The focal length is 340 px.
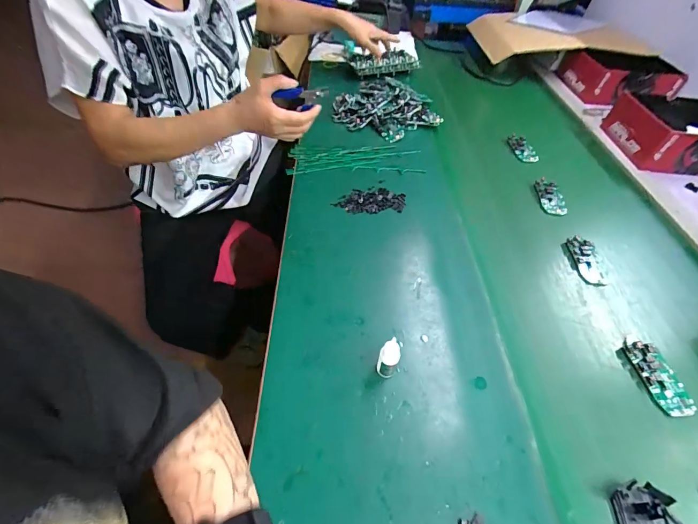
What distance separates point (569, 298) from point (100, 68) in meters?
0.814

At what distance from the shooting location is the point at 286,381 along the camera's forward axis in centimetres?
40.1

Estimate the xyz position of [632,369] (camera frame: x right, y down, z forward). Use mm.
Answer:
(363, 137, 433)

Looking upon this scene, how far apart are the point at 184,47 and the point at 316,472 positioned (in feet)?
2.381

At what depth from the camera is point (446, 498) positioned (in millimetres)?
325

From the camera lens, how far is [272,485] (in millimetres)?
331

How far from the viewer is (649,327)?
47.4cm

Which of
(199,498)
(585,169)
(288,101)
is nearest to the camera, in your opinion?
(199,498)

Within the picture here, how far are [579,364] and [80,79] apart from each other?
84.0 centimetres

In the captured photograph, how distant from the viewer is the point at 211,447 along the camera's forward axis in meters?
0.283

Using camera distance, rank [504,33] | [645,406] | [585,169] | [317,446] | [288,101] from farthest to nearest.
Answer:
[504,33] > [585,169] > [288,101] > [645,406] > [317,446]

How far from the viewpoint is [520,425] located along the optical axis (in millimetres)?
372

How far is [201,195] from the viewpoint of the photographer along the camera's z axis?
830mm

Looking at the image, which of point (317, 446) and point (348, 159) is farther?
point (348, 159)

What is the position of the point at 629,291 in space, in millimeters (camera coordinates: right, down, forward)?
(427, 45, 515)

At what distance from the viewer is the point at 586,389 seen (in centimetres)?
40.7

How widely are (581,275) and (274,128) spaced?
546mm

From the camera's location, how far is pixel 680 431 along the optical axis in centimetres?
38.4

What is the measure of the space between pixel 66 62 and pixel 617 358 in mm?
913

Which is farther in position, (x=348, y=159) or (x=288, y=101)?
(x=348, y=159)

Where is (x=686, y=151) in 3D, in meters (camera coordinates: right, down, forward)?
(0.704, -0.230, 0.706)

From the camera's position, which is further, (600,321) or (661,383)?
(600,321)

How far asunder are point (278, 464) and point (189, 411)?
0.115 metres
